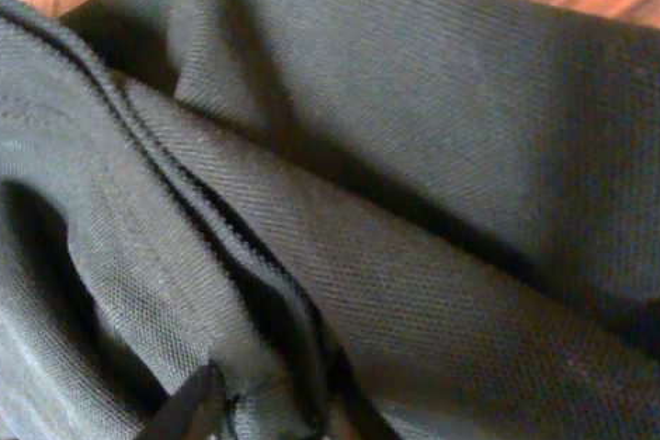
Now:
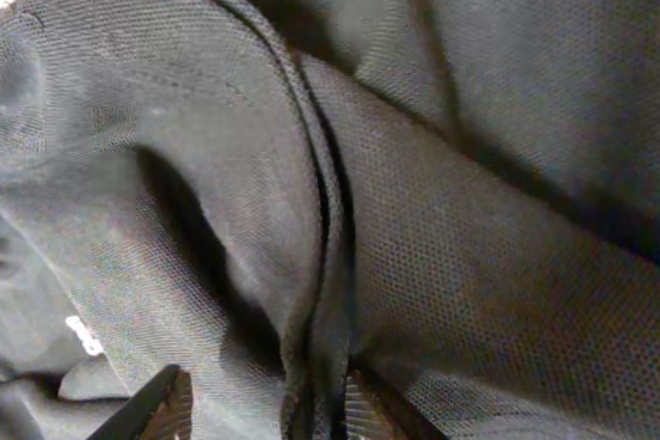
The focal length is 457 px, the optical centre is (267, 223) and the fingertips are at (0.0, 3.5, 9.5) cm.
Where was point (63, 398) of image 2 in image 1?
out of view
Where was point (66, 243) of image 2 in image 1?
out of view
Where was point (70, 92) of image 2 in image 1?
out of view
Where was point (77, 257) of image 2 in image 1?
out of view
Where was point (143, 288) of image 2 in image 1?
[8, 332]
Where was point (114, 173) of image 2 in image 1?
out of view
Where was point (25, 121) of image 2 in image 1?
out of view
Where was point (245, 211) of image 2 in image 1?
[98, 245]
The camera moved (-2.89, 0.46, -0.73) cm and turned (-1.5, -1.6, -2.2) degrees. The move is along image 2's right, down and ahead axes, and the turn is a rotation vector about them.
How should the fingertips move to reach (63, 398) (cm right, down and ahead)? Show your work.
In image 1: out of view, so can't triangulate
Depth by eye ≈ 24.0 cm
Right of the camera = (x - centre x) * depth / focal length = (63 - 267) * 24.0 / 457 = -10.7 cm
Down from the camera = (y - centre y) * depth / focal length = (398 - 223) * 24.0 / 457 = 9.2 cm
From the fingertips = (right, down, depth) - fingertips = (-10.7, 9.2, 24.0) - (0.0, 3.5, 9.5) = (-10.7, 5.7, 14.5) cm
Between the fingers? no
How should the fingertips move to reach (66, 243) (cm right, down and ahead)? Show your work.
In image 1: out of view, so can't triangulate
Depth by eye ≈ 12.6 cm
Right of the camera = (x - centre x) * depth / focal length = (66 - 267) * 12.6 / 457 = -5.5 cm
Down from the camera = (y - centre y) * depth / focal length = (243 - 223) * 12.6 / 457 = 0.6 cm
From the fingertips = (right, down, depth) - fingertips = (-5.5, 0.6, 12.6) - (0.0, 3.5, 9.5) = (-5.5, -2.9, 3.1) cm
Between the fingers? no
